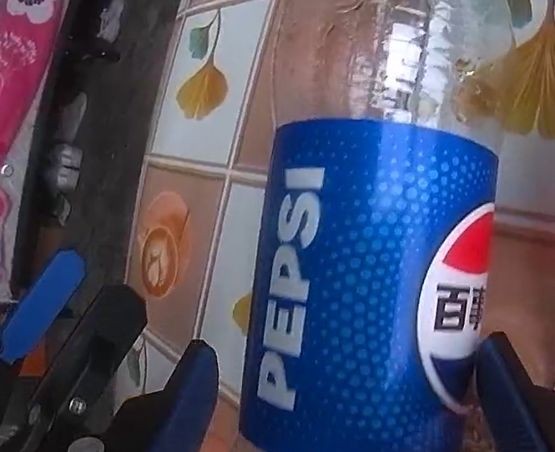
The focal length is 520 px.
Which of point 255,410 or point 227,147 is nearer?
point 255,410

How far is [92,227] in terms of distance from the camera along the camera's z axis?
1.882m

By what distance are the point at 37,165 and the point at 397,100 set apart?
6.585 ft

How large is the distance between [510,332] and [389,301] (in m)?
0.058

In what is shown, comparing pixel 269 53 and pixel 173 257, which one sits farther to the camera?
pixel 173 257

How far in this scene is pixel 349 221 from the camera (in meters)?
0.103

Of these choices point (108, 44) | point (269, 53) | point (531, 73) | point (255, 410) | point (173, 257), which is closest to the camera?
point (255, 410)

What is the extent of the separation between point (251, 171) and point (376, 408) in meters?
0.157

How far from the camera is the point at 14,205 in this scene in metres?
1.798

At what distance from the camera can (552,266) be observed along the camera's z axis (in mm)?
126

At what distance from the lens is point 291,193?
0.112 m

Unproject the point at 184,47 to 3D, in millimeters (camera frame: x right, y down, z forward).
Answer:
(-62, -114, 314)

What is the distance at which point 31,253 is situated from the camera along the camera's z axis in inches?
79.68

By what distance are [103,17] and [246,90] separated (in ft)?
6.745

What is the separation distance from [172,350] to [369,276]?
207 mm

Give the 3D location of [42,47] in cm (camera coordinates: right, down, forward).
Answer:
(-90.7, -66.2, 172.4)

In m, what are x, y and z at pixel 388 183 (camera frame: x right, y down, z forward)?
(0.022, -0.009, 0.101)

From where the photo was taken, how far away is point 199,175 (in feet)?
0.906

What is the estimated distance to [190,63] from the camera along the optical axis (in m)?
0.302

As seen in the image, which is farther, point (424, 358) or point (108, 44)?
point (108, 44)

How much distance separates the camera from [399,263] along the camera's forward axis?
0.100 m

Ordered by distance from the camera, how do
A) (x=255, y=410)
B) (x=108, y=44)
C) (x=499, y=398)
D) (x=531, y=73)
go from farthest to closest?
(x=108, y=44)
(x=531, y=73)
(x=255, y=410)
(x=499, y=398)

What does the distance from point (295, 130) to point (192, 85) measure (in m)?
0.200
